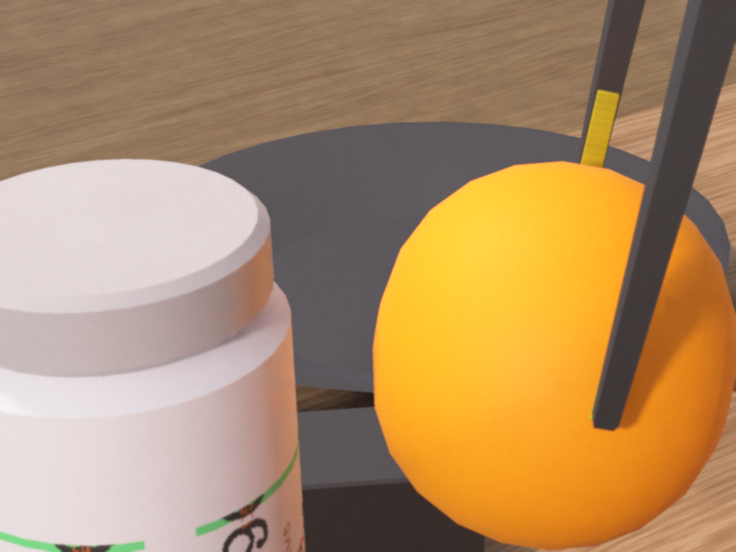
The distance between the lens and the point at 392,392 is 35.8 cm.
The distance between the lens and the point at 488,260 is 34.5 cm.
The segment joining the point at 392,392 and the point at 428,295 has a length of 2.1 cm.
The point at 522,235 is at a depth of 34.6 cm.
